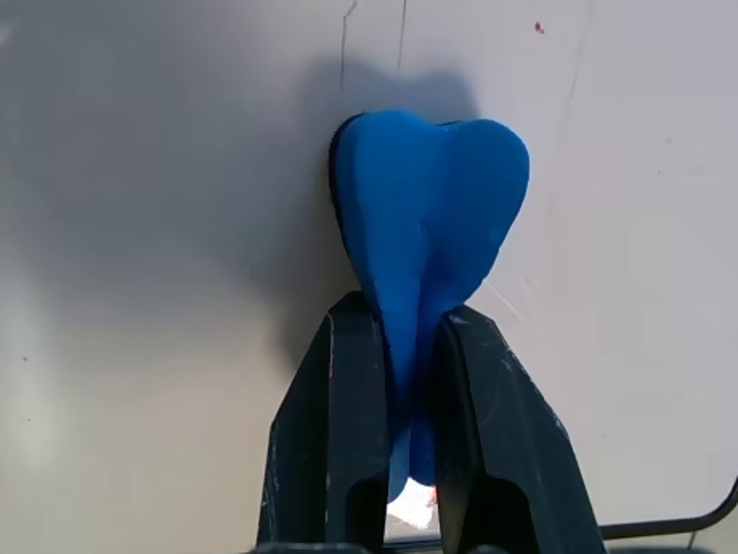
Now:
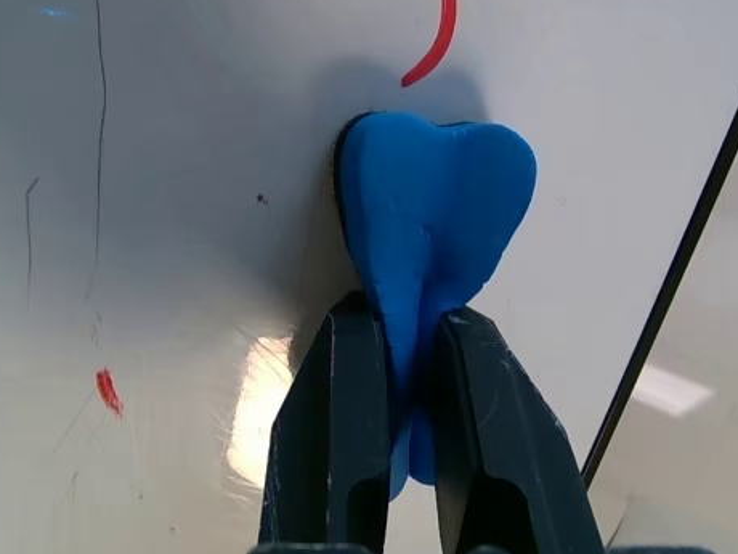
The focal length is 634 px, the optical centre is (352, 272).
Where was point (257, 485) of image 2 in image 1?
hidden
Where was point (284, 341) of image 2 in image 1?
hidden
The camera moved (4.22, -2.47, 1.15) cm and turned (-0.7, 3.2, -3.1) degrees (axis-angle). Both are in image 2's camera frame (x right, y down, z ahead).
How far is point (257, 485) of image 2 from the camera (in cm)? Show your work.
Match in image 1: hidden, so can't triangulate
Depth by eye ≈ 15.5 cm
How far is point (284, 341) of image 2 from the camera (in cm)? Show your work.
Match in image 1: hidden, so can't triangulate
Depth by eye ≈ 14.3 cm
